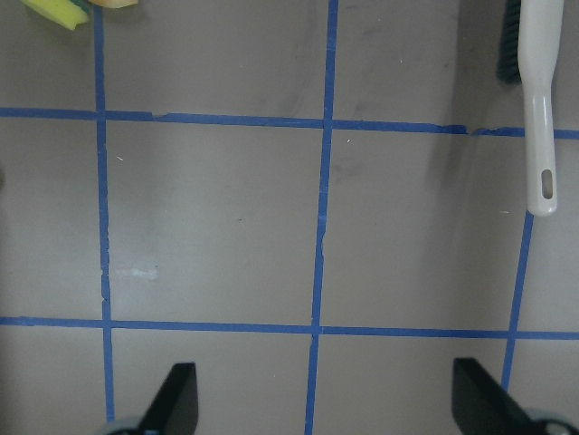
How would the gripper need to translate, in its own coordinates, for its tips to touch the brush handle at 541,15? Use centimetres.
Travel 22.3 cm to the right, 22.6 cm up and 25.2 cm forward.

